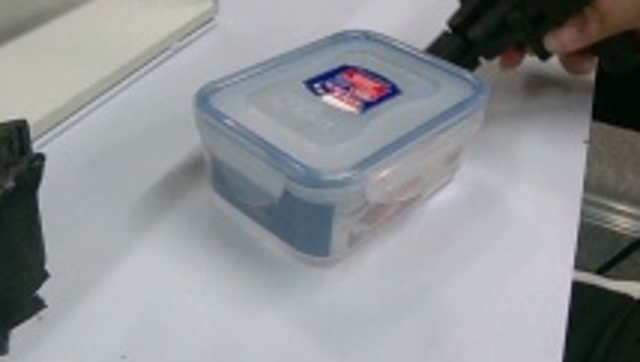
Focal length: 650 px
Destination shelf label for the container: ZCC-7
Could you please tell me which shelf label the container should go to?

Shelf ZCC-7.

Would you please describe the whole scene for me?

A see-through plastic box with a blue-edged lid and a red, white and blue logo sits on a white surface. A hand holding something black is at the upper right, and a dark, rough-edged object is at the left edge.

Distance of the blue-rimmed lid at (342, 139) from the lens?

About 0.260 meters.

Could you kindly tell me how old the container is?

Sorry, the photo can't show its age.

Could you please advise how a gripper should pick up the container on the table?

Grip it gently across two opposite sides and keep it level so the contents don't shift.

